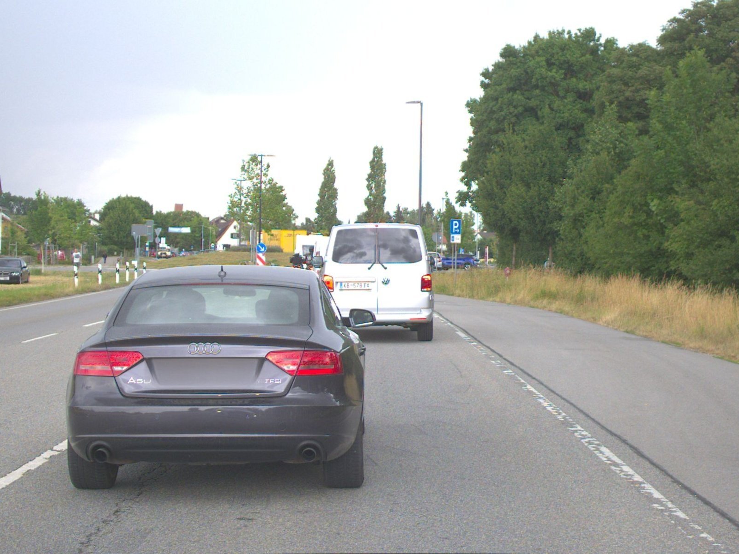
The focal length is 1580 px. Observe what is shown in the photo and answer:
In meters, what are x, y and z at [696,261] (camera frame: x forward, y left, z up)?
(45.82, -9.50, 0.43)

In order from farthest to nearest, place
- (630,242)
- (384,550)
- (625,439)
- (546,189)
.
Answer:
(546,189) > (630,242) > (625,439) > (384,550)

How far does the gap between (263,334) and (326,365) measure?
0.40m

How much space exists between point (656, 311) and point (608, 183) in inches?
957

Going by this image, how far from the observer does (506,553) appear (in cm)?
793

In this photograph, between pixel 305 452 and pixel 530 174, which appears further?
pixel 530 174

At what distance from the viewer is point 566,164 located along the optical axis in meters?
68.3

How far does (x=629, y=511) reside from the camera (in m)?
9.15

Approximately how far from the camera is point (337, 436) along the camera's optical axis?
8894mm

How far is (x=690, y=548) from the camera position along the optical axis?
26.8 feet

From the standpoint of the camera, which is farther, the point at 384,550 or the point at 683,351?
the point at 683,351

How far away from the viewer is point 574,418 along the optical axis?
14336mm

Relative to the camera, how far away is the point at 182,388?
29.3ft

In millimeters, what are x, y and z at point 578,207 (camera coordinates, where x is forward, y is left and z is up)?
(60041, -7935, 2613)

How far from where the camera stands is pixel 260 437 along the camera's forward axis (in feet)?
28.9

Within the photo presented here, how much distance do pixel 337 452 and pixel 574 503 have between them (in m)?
1.53

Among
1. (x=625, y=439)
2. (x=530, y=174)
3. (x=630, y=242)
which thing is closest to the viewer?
(x=625, y=439)

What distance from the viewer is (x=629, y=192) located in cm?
5899

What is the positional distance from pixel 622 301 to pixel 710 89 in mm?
11457

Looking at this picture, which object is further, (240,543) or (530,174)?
(530,174)

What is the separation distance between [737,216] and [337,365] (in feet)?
118

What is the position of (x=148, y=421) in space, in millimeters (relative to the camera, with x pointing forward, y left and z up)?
(8841, 1235, -802)

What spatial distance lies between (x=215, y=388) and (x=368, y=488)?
1.33 metres
